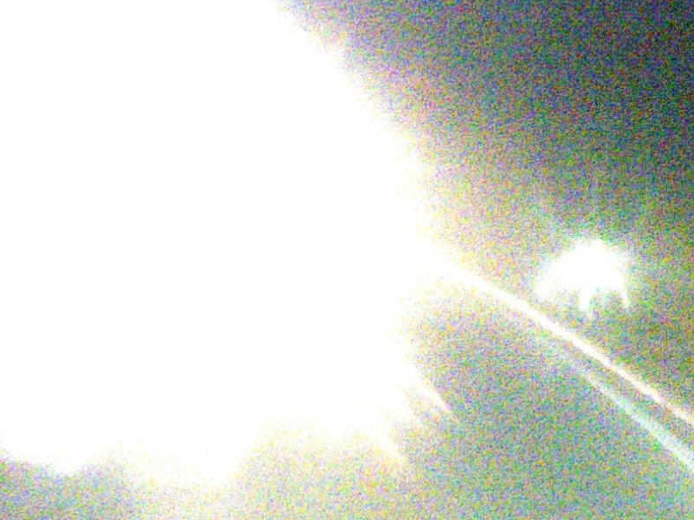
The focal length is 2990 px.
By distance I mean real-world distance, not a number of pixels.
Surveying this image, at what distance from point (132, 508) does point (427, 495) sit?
148cm

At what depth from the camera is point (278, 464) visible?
16372mm

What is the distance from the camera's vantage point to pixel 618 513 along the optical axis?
1412 centimetres

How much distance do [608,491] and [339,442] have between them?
8.97 feet

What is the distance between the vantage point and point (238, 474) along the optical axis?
15.8 meters

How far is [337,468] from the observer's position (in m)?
16.2

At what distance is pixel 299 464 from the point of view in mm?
16641

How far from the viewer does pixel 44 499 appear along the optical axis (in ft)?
47.6

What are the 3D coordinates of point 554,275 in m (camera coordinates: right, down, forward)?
(2.73, 0.21, 39.30)

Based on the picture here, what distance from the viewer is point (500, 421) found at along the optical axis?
1935 centimetres

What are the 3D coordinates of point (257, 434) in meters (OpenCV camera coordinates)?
(-0.55, 1.07, 18.48)

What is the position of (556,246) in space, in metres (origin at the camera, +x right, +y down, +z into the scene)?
(2.74, -0.18, 39.06)

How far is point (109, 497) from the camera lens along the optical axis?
14687 millimetres

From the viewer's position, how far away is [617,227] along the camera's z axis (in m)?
39.2
